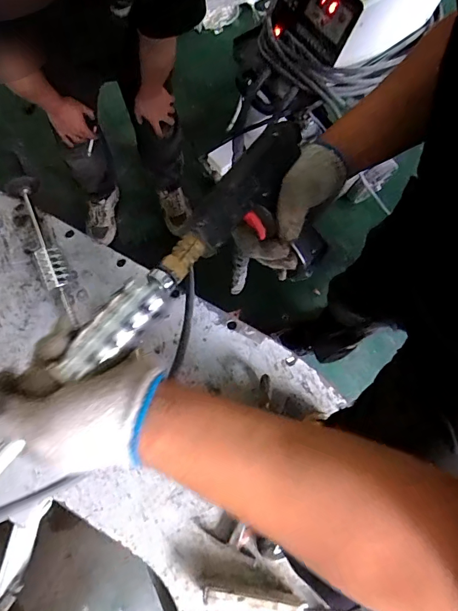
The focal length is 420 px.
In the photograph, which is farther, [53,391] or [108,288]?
[108,288]

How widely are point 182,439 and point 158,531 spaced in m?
0.626

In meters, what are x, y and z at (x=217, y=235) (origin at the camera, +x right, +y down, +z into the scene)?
(-0.012, -0.068, 0.395)

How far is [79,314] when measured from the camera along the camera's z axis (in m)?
0.891

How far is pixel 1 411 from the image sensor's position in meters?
0.286

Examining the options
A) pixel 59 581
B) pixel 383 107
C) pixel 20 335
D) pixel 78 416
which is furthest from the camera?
pixel 59 581

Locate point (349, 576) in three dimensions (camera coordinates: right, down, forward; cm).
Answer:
(7.4, 16.9, 27.5)

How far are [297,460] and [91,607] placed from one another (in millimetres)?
1289

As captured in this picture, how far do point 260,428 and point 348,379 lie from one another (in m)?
1.187

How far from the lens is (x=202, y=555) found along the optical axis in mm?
811

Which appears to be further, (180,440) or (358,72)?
(358,72)

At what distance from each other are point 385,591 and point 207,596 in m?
0.598

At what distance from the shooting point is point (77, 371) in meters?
0.322

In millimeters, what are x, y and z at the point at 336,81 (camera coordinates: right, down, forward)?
(239, -505, 925)

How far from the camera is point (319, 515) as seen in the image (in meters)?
0.281

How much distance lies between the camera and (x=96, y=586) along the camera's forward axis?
1232 millimetres

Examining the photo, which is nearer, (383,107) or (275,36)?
(383,107)

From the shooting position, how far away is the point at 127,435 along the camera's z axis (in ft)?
0.956

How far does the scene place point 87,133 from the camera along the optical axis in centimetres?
103.9

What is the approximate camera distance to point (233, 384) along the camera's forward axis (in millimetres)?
896

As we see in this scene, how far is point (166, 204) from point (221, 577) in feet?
3.569

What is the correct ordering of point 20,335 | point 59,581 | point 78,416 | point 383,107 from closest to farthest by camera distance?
point 78,416 < point 383,107 < point 20,335 < point 59,581

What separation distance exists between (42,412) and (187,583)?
2.241 ft
